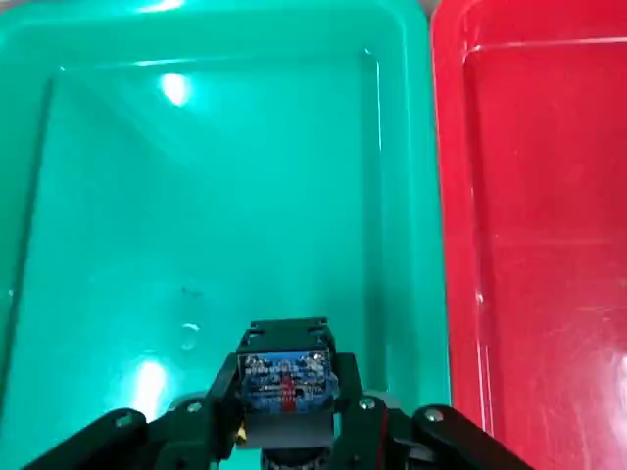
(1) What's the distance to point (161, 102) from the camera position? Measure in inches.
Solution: I'd say 9 in.
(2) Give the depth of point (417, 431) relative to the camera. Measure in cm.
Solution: 10 cm, roughly.
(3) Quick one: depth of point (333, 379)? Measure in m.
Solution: Point (333, 379) sits about 0.13 m away.
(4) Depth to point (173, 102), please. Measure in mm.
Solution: Around 237 mm.
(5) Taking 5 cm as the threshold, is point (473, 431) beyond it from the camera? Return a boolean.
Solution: True
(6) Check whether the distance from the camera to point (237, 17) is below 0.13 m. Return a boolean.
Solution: False
